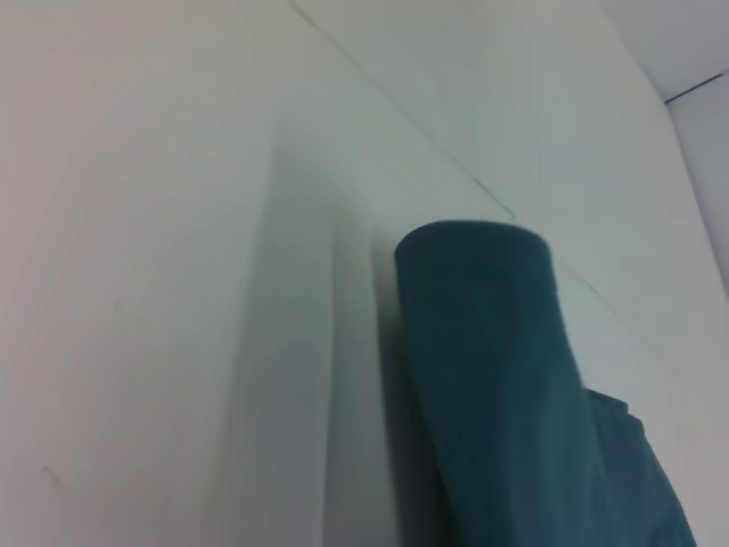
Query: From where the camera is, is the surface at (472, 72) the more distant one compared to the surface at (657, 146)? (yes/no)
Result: no
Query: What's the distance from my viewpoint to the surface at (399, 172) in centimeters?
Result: 33.9
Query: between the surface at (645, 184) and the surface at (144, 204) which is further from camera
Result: surface at (645, 184)
